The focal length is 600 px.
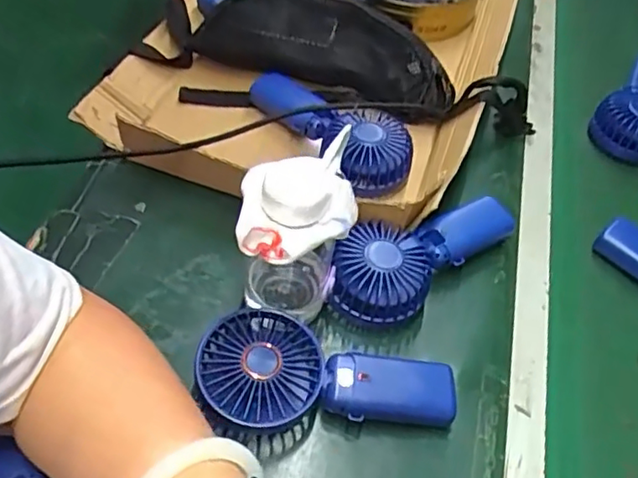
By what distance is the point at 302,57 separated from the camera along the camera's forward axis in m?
0.616

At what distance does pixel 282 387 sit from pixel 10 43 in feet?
5.854

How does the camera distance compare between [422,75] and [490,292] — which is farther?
[422,75]

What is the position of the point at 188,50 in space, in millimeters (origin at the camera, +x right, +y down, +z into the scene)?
(-138, -198, 632)

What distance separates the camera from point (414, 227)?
50.8 centimetres

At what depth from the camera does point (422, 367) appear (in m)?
0.443

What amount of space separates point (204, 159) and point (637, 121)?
46.2 centimetres

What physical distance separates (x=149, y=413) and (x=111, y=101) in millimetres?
349

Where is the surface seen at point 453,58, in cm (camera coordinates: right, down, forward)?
(16.8, -22.6, 74.2)

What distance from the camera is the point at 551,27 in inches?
29.64

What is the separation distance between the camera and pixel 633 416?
56.7 cm

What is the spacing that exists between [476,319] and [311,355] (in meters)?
0.159

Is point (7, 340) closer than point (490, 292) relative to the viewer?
Yes

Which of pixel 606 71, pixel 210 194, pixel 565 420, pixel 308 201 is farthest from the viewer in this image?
pixel 606 71

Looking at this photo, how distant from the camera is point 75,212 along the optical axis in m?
0.524

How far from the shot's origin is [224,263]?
0.509 metres

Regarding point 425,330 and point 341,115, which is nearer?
point 425,330

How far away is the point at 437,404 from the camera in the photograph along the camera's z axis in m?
0.424

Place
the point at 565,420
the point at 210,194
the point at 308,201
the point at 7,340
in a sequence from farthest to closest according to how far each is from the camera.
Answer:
the point at 565,420
the point at 210,194
the point at 308,201
the point at 7,340

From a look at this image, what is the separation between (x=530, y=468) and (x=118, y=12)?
168.8 centimetres

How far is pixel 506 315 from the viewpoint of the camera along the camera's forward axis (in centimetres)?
49.6

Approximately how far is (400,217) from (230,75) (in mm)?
257

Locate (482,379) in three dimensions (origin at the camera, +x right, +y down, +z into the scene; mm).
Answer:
(128, 110, 469)
